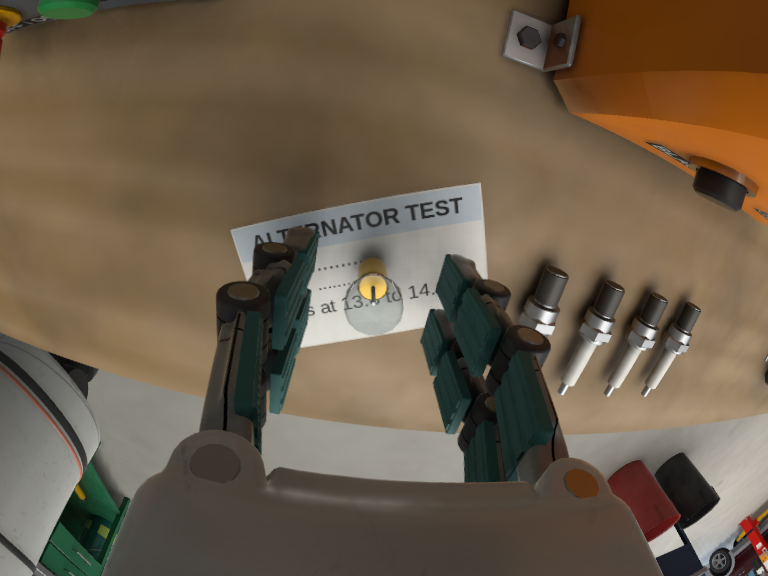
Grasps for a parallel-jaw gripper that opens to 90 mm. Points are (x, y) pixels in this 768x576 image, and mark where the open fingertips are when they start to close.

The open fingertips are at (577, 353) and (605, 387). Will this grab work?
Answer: No

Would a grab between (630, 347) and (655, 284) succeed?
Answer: No

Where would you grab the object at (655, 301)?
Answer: [[597, 351], [642, 359]]

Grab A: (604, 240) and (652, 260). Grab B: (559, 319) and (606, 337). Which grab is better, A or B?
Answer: B

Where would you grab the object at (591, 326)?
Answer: [[541, 341], [612, 343]]

